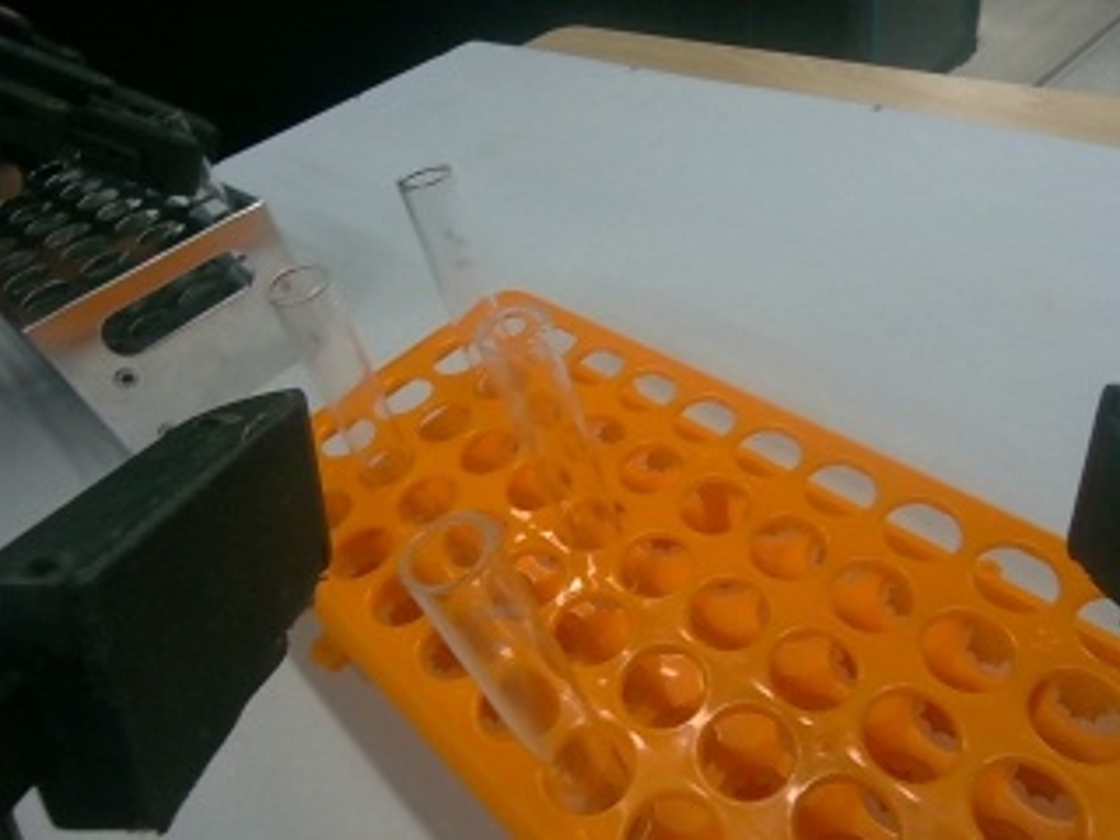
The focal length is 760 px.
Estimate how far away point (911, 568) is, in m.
0.172
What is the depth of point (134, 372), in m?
0.307
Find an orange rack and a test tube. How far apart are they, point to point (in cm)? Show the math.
Orange rack: pixel (859, 663), depth ≈ 15.9 cm
Test tube: pixel (302, 292), depth ≈ 17.7 cm
Offset across the image ≈ 14.8 cm
Depth offset = 17.7 - 15.9 = 1.8 cm
Straight-line distance = √(offset across the image² + depth offset²) = √(14.8² + 1.8²) = 14.9 cm
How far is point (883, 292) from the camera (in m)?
0.324
